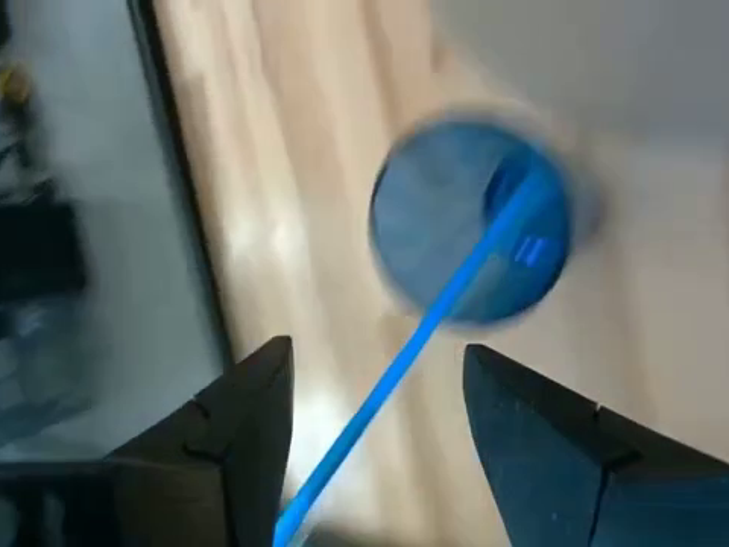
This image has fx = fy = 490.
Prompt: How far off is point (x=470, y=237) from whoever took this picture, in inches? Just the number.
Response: 9.5

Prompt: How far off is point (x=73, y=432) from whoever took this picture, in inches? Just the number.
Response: 114.1

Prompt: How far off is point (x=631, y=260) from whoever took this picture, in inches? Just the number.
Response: 11.6

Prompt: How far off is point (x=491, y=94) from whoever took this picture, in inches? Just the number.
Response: 12.7

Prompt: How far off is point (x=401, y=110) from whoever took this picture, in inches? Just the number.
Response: 14.2

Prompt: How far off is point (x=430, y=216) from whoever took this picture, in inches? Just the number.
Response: 9.8

